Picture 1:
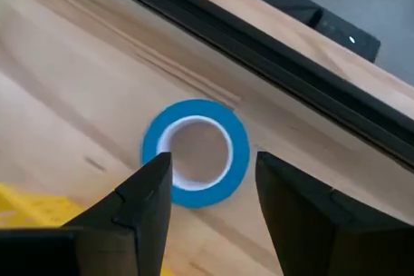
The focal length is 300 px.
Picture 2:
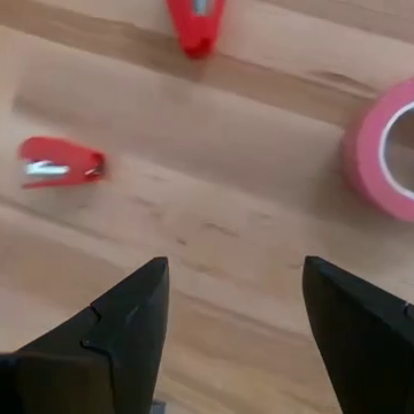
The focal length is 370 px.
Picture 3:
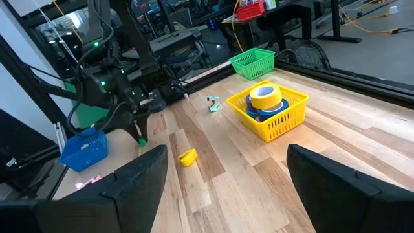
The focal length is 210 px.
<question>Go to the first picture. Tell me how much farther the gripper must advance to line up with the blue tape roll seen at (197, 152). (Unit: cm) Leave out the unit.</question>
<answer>7.0</answer>
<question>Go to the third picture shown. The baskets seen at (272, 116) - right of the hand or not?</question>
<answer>Yes.</answer>
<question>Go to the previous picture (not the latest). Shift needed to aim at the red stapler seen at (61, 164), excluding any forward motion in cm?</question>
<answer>left by 8.1, up by 1.1</answer>
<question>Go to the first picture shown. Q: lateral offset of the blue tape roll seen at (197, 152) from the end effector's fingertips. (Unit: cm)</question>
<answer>left by 0.6</answer>
